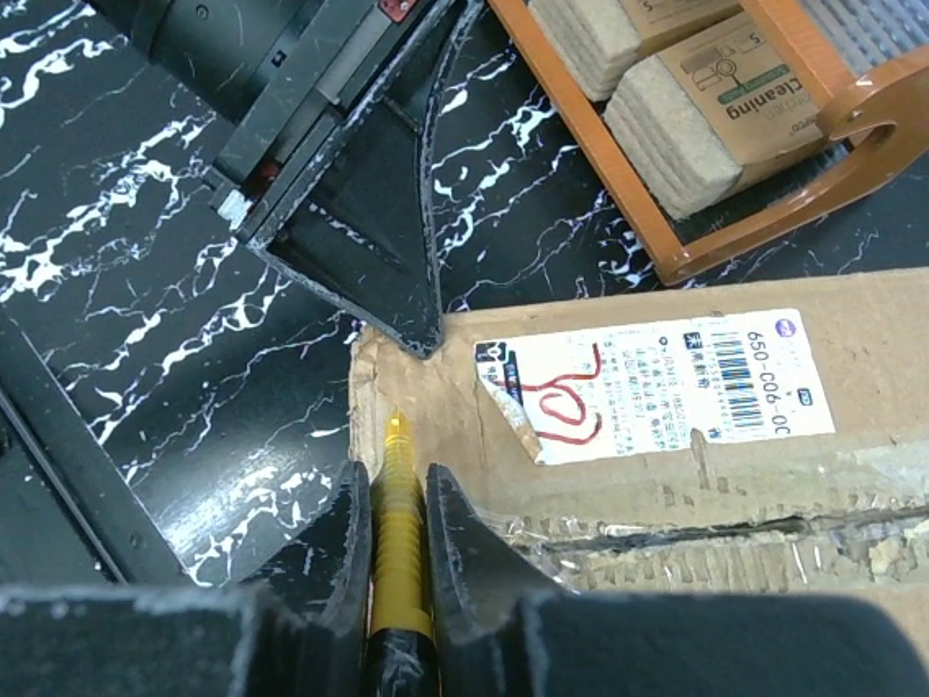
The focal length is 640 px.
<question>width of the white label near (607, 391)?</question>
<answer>~4.9 cm.</answer>
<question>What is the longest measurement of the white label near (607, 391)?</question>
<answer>~11.9 cm.</answer>
